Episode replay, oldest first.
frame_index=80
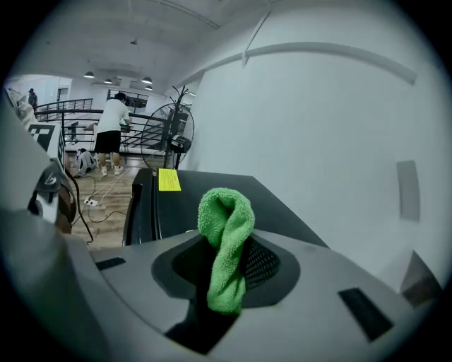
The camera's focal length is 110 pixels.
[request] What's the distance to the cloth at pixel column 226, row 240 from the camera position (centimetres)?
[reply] 8.6
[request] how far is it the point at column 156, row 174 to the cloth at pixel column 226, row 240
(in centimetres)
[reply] 20.5
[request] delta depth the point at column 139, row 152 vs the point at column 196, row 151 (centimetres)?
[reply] 102.2
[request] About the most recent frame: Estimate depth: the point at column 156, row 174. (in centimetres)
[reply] 20.8
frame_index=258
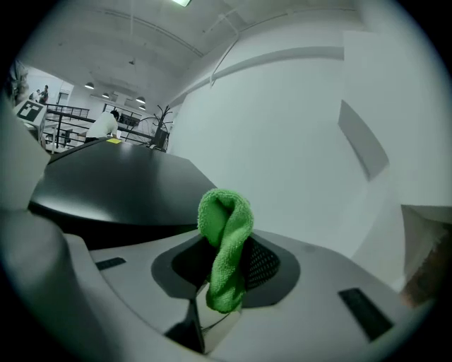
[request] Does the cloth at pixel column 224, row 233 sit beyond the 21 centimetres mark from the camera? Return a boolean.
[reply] false
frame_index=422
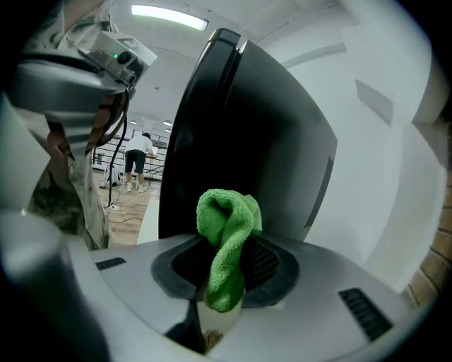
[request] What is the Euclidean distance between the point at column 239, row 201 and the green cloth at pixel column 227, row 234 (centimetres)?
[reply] 3.0
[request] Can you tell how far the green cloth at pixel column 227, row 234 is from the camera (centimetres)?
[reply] 8.5
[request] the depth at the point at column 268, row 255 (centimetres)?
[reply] 6.2
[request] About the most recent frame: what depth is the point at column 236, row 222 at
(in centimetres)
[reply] 8.2
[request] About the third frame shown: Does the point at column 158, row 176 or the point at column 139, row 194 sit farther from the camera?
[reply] point at column 158, row 176
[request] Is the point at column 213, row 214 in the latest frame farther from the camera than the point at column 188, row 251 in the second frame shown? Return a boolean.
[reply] true
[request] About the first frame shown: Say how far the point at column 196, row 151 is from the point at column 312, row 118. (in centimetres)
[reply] 124.2
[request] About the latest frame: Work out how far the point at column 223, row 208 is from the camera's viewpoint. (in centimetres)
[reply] 9.3
